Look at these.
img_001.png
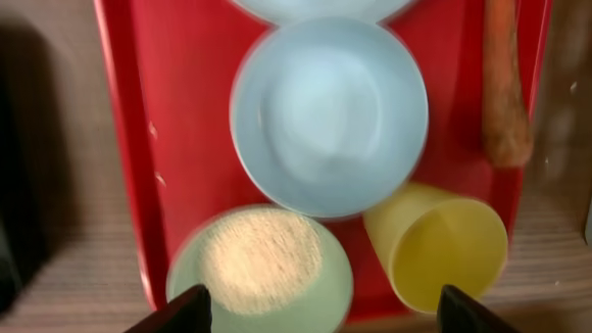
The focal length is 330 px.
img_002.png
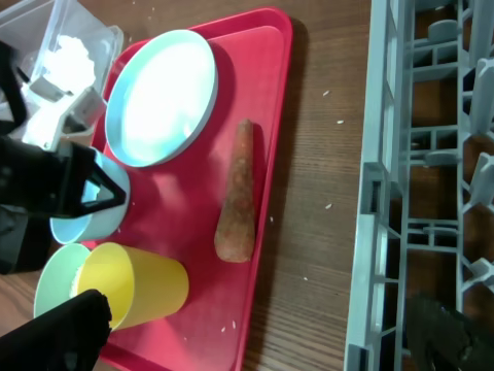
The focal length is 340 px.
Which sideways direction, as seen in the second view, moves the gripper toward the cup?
Left
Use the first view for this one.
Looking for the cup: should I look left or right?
Right
